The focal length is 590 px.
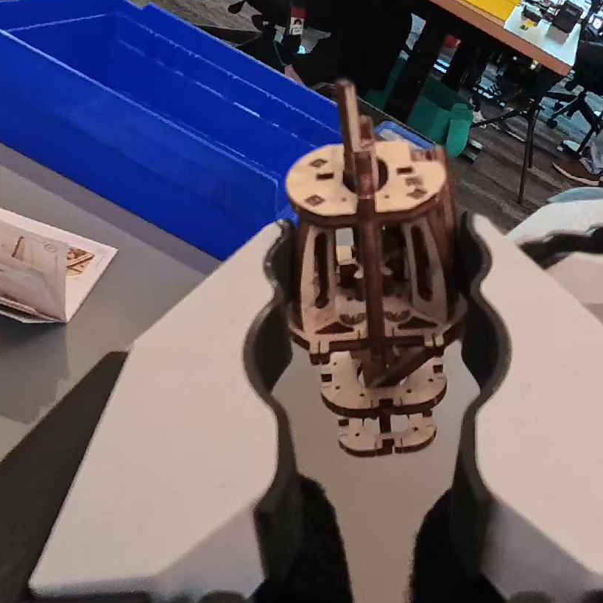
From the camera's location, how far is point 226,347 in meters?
0.098

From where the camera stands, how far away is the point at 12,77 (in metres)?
0.499

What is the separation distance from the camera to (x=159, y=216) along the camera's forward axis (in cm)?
52.9

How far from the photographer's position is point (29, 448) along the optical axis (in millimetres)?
84

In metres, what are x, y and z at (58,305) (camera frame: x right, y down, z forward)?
(-0.143, 0.000, 0.390)

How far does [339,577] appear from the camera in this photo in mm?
349

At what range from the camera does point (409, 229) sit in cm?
12.2

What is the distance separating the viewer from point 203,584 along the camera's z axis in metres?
0.067

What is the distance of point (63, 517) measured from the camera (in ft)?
0.242

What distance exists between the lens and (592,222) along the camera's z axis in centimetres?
18.5
